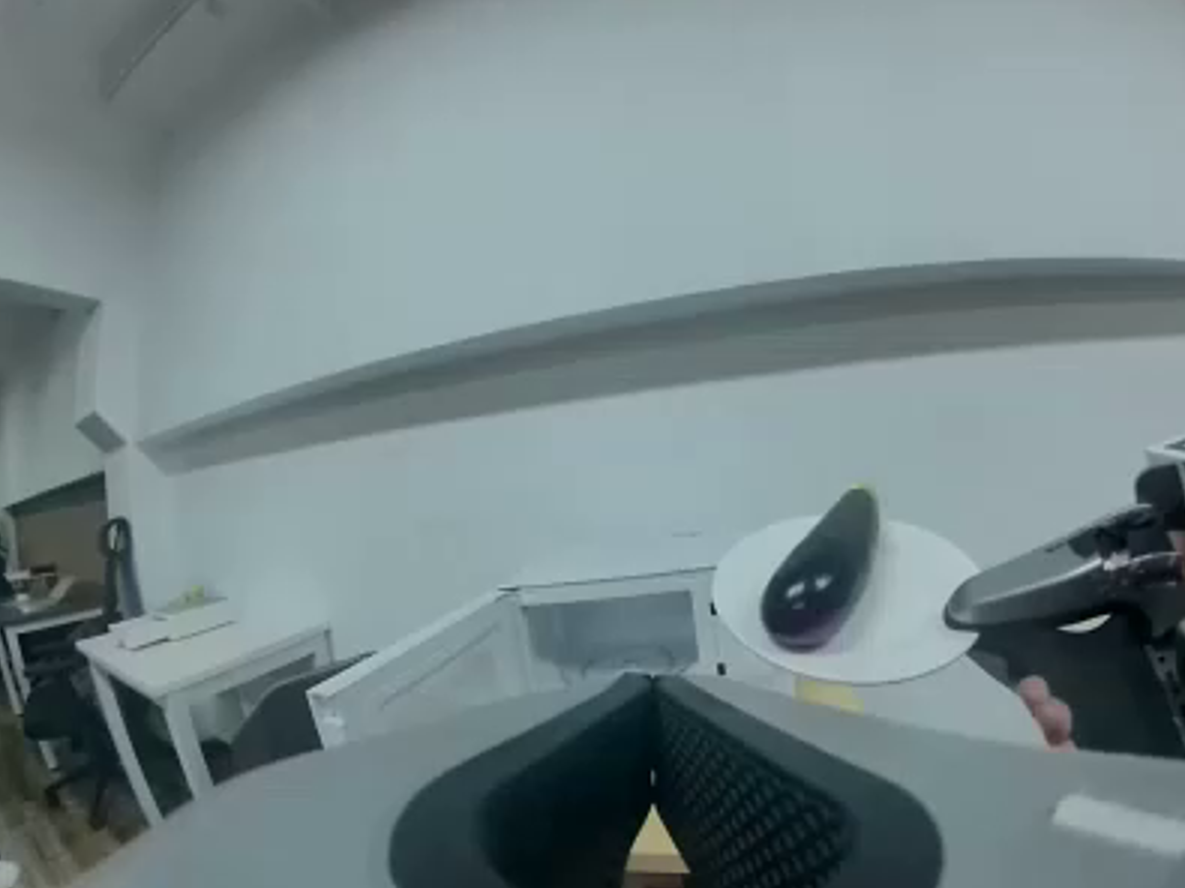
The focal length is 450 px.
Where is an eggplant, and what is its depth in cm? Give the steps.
Location: (817, 586)
Endpoints: (797, 549), (859, 591)
Apparent size = sqrt((859 - 797)^2 + (591 - 549)^2) = 75 px
Physical size ≈ 4.0 cm
Depth = focal length * physical size / apparent size = 450 * 4.0 / 75 = 24.0 cm
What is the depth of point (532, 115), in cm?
95.5
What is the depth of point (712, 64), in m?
0.87
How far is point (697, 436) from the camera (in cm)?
105.8
